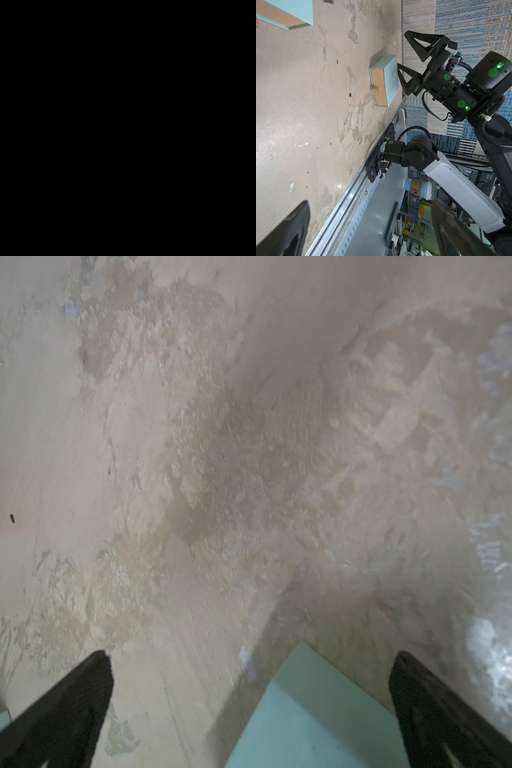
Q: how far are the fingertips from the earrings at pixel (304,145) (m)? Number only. 0.126
